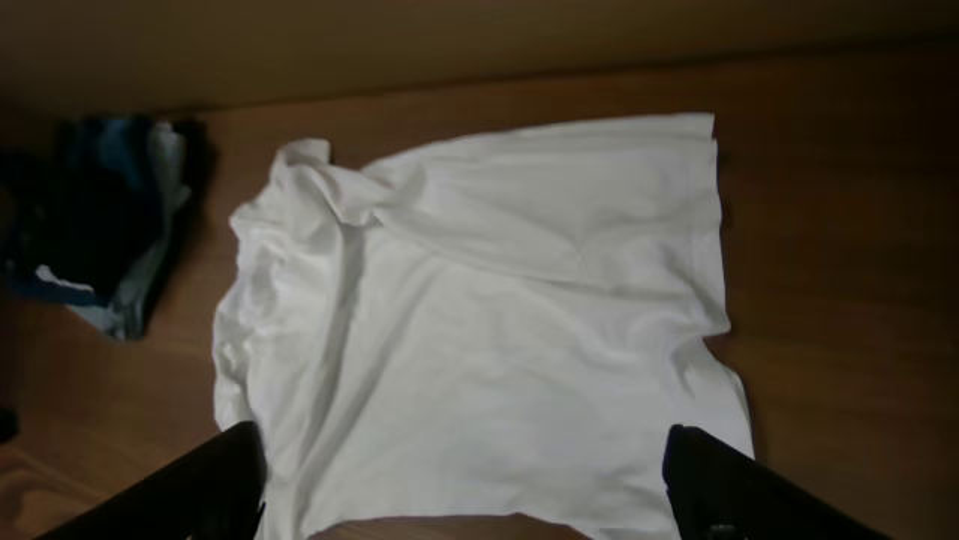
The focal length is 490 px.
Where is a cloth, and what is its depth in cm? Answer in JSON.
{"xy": [117, 320], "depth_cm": 66.7}
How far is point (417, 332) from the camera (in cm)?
54.2
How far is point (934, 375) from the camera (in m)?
0.384
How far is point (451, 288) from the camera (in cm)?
54.0
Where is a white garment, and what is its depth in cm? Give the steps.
Location: (471, 309)
Endpoints: (215, 357), (726, 322)
Size in the image = sqrt((726 - 215)**2 + (357 - 322)**2) = 512 px
Physical size ~ 57.8 cm
Distance from the camera = focal length * physical size / size in the image = 490 * 57.8 / 512 = 55.3 cm
